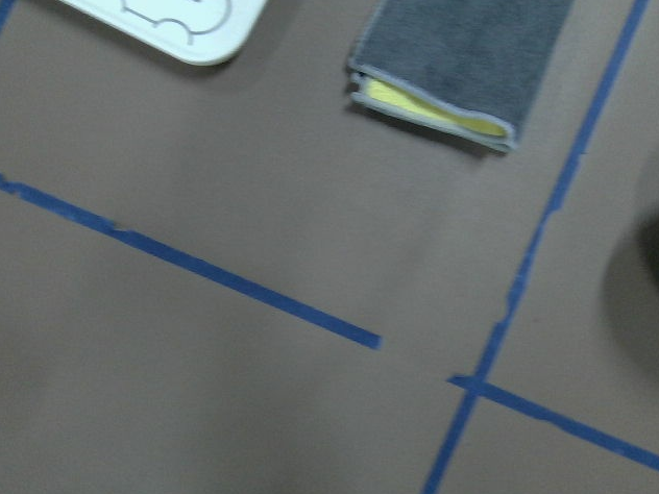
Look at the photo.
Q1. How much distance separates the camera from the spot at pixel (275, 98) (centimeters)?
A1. 32.8

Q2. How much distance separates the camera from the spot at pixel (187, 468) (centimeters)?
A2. 31.5

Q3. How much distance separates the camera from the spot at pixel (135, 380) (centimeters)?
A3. 31.6

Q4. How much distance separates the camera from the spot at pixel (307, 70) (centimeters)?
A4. 32.9

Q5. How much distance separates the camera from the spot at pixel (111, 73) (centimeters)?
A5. 32.3

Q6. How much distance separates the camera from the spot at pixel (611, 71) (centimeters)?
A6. 33.9

